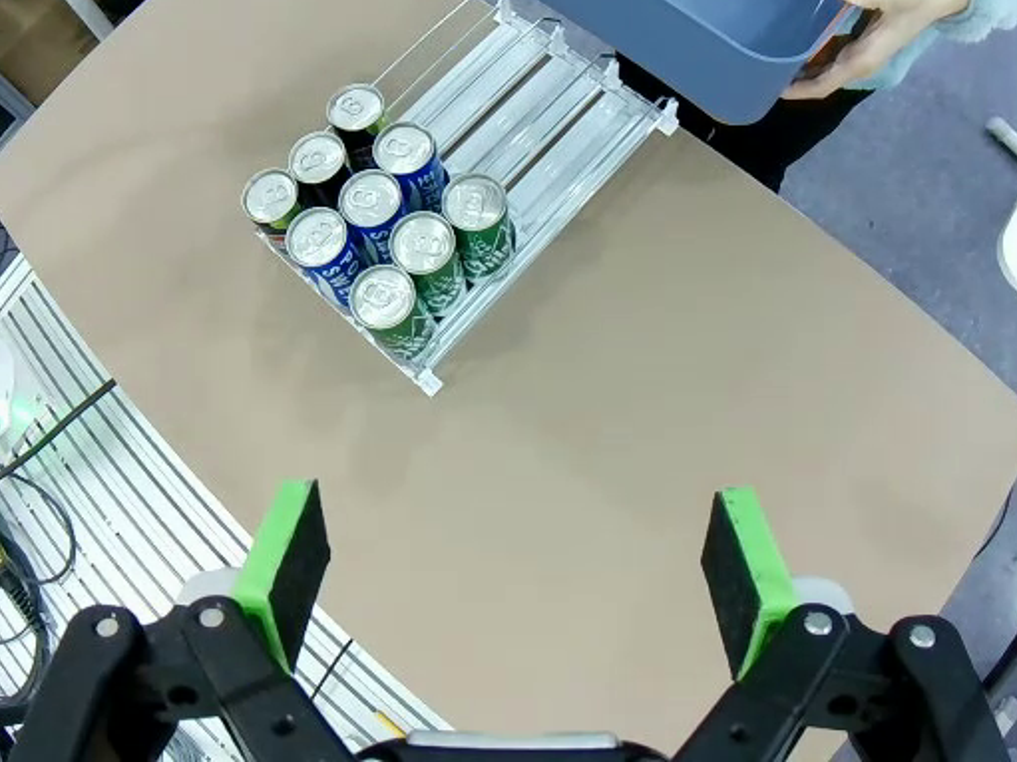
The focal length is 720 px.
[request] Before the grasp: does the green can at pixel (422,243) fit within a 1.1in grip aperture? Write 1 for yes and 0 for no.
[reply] 0
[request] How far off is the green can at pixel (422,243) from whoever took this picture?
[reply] 553mm
